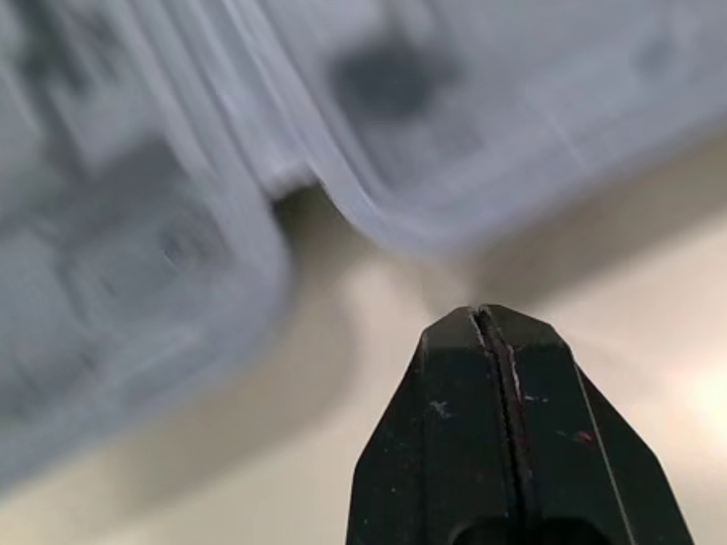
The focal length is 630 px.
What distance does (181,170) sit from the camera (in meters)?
0.094

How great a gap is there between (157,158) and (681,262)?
8.1cm

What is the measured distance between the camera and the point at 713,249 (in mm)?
92

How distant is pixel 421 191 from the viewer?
0.285 feet

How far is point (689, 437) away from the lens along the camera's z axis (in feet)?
0.306

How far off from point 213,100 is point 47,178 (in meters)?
0.032

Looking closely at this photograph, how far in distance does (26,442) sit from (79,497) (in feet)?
0.066

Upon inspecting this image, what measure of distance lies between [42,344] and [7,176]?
2.6cm

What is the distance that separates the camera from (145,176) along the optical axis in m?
0.098

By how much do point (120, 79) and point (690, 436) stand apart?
0.102m

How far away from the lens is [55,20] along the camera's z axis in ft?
0.326

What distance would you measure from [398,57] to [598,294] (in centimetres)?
4.7

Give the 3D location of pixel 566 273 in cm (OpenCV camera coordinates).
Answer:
(3.1, 0.0, 9.5)

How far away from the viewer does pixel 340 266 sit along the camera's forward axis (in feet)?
0.329

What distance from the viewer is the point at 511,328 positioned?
8.7 cm

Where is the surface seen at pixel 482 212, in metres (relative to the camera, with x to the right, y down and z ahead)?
(0.017, -0.009, 0.088)

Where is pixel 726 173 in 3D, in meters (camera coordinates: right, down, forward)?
(0.055, -0.015, 0.091)

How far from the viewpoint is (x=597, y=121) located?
8.7cm
